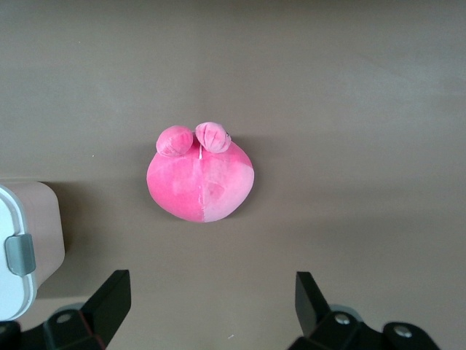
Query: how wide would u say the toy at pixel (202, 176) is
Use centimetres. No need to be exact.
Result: 18 cm
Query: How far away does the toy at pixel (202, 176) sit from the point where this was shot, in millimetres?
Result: 443 mm
